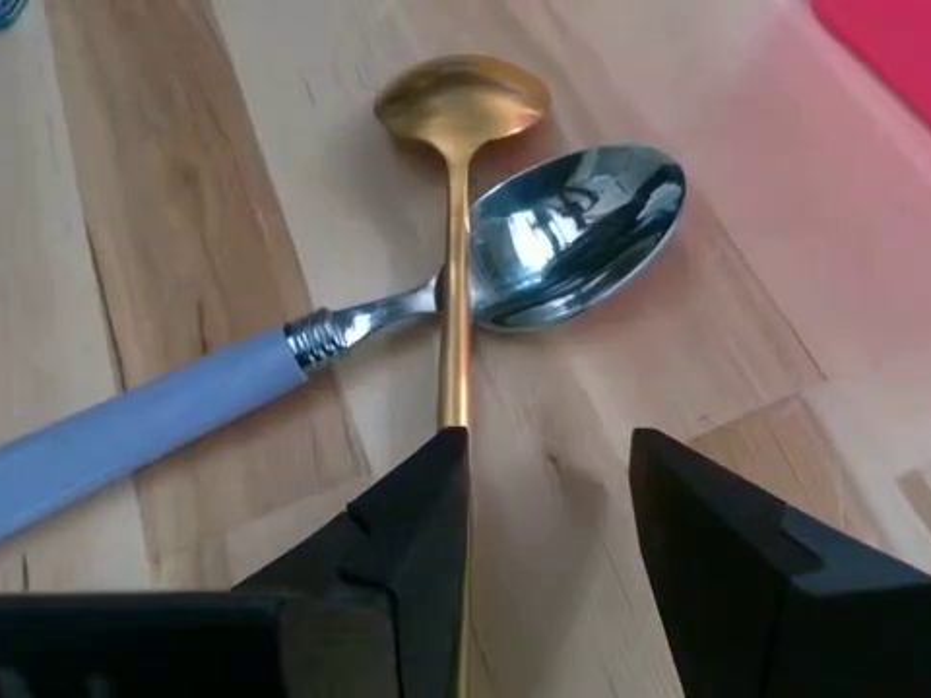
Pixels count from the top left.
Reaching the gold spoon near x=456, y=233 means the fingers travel 1.7 cm left, 3.3 cm up and 3.4 cm forward.
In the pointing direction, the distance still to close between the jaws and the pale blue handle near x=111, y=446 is 0.9 cm.
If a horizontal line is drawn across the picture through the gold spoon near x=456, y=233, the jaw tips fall below it.
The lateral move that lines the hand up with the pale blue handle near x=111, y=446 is 8.2 cm left.
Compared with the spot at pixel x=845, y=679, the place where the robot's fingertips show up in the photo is higher.
